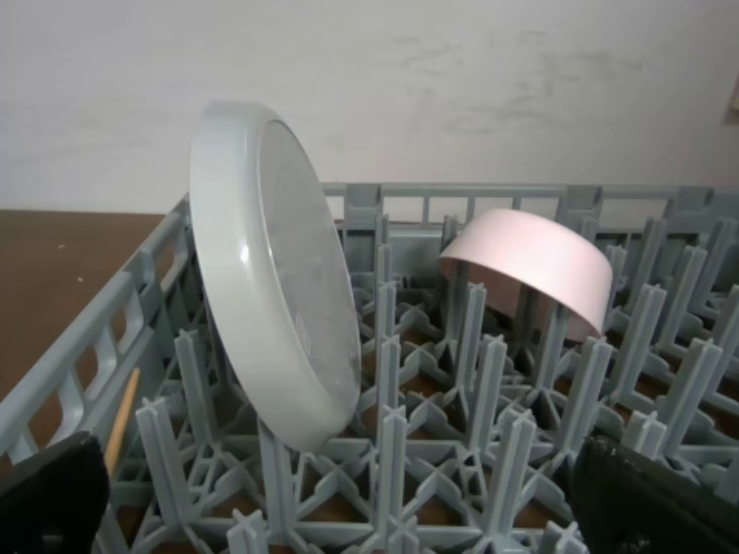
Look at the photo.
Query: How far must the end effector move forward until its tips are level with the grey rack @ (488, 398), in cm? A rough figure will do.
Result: 15
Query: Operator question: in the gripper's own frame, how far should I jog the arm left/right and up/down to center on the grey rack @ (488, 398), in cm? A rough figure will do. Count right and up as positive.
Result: 8, -10
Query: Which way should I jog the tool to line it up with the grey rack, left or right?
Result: right
